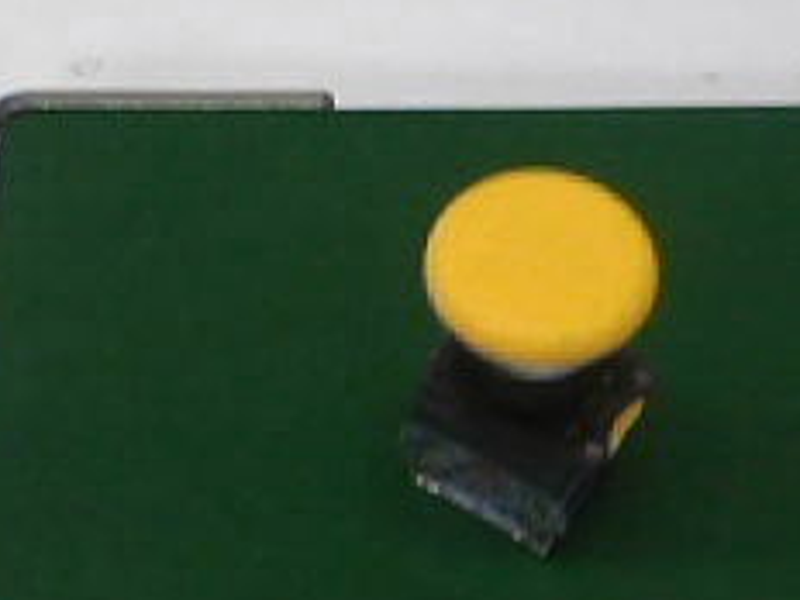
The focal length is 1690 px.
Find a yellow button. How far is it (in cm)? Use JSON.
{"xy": [543, 270], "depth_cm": 28.8}
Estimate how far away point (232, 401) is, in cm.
34.8
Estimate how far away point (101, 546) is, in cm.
32.9
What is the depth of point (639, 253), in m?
0.290
